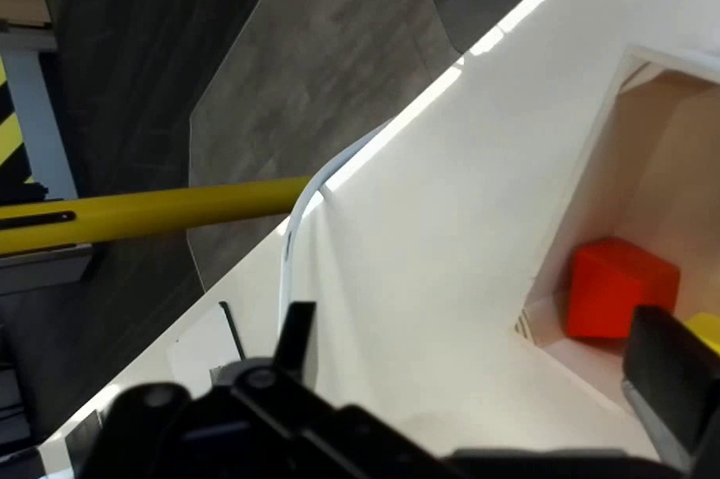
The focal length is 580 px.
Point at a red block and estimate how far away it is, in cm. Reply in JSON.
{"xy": [624, 279], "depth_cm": 24.2}
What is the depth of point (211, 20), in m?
2.36
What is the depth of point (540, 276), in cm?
26.6
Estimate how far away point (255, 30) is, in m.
2.10
